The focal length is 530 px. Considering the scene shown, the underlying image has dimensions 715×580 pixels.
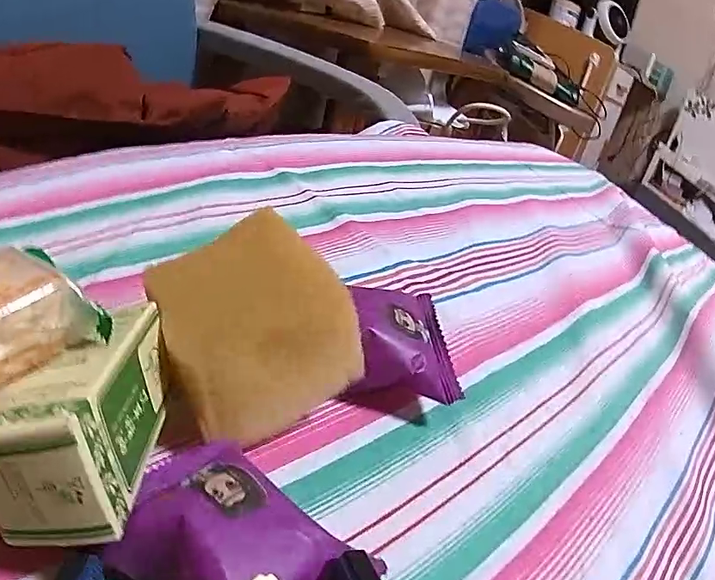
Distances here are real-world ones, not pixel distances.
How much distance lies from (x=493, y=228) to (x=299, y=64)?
1.591 ft

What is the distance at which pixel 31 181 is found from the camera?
25.5 cm

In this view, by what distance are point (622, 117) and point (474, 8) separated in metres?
0.948

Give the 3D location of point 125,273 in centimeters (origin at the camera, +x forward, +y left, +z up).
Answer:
(21.0, 9.7, 1.0)

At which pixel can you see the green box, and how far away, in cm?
(64, 455), 8.4 cm

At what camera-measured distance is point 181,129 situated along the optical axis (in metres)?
0.393

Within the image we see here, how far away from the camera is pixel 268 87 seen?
0.569m

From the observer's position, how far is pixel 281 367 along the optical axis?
0.139m

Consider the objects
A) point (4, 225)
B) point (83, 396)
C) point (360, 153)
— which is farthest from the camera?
point (360, 153)

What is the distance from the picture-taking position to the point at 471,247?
12.90 inches

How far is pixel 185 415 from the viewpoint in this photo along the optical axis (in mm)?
148

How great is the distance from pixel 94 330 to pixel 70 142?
0.314 meters

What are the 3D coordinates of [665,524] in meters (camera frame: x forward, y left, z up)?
(0.195, -0.147, -0.090)

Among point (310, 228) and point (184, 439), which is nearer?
point (184, 439)

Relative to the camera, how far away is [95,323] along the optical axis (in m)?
0.115

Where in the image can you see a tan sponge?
(258, 334)

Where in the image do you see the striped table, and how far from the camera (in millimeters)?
(572, 353), 273 millimeters

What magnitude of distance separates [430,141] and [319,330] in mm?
390

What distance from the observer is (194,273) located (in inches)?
6.33

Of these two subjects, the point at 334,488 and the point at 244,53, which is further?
the point at 244,53
